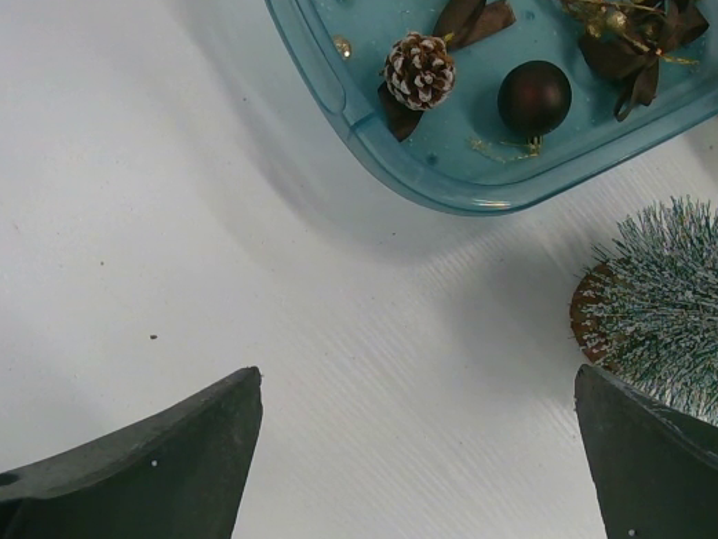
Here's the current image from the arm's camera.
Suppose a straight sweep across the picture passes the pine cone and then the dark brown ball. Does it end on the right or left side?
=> Right
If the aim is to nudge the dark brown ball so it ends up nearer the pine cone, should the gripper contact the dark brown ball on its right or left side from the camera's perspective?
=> Right
